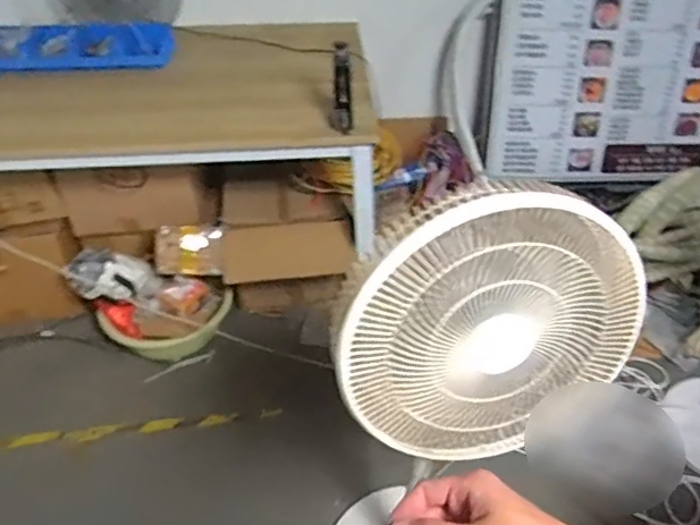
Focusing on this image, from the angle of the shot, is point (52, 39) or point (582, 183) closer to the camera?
point (52, 39)

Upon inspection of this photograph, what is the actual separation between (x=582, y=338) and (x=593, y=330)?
0.018m

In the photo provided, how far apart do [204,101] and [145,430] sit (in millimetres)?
965

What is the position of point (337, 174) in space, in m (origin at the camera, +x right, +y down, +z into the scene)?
(-0.039, -0.297, 2.185)

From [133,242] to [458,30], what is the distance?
4.270 ft

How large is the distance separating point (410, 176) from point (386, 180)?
0.348ft

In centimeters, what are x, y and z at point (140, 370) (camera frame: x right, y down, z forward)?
(-66.9, 34.5, 219.3)

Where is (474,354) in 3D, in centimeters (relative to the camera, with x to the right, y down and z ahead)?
(15.5, 11.4, 80.0)

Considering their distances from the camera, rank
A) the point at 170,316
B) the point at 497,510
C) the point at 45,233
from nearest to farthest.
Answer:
the point at 497,510 → the point at 170,316 → the point at 45,233

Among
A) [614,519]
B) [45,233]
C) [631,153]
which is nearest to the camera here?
[614,519]

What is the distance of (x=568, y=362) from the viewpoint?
0.822m

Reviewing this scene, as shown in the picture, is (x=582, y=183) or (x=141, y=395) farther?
(x=582, y=183)

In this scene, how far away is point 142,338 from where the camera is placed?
1.987m

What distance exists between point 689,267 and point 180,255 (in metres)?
1.694

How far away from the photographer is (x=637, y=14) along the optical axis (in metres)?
2.145

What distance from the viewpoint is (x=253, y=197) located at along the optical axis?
229.0cm

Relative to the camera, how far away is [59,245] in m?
2.114

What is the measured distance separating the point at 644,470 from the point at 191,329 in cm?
130.8

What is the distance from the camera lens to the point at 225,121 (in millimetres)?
1877

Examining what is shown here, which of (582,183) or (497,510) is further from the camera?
(582,183)

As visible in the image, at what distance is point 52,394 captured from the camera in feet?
6.985

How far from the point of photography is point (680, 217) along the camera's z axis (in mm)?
2243

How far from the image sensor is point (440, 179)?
2.284 m
